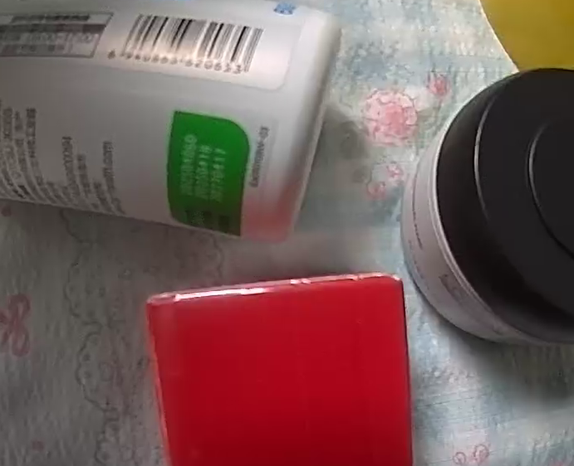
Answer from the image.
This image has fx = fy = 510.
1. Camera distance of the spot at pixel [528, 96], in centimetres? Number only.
8.0
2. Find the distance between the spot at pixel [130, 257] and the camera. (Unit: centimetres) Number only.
11.2
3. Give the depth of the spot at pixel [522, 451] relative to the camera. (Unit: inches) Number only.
4.2
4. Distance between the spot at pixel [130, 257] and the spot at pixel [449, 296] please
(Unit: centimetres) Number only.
7.0
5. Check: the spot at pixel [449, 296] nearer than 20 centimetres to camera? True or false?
True
